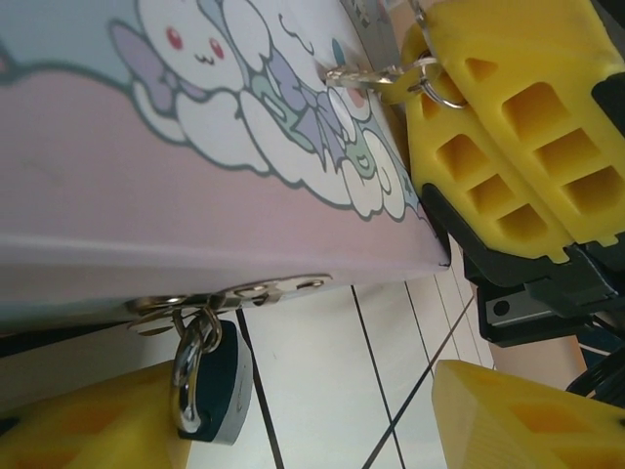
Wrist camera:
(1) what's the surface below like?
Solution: white tiles with dark lines between them
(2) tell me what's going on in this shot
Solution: a pastel box printed with white cartoon characters fills much of the view, with a padlock hanging from its metal latch. yellow gripper fingers are holding a key on a ring close to the box. more yellow fingers show along the bottom edge.
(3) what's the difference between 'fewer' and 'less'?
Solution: 'fewer' is normally used for things you can count, while 'less' is used for amounts you can't count.
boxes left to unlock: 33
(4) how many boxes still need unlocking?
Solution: 33 boxes
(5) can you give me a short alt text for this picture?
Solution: a yellow-fingered gripper holds a key near a pastel cartoon box with a padlock on it.
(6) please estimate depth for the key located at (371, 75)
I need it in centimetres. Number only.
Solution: 8.4
